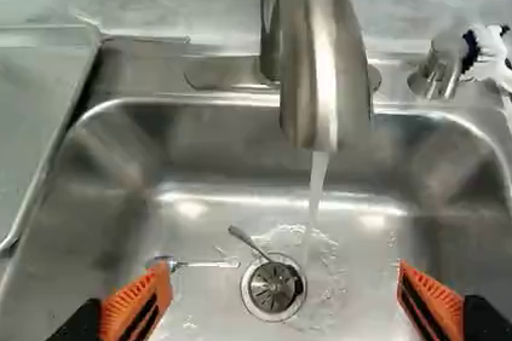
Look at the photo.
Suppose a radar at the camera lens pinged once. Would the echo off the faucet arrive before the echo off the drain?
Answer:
yes
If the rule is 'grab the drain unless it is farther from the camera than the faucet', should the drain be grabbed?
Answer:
no
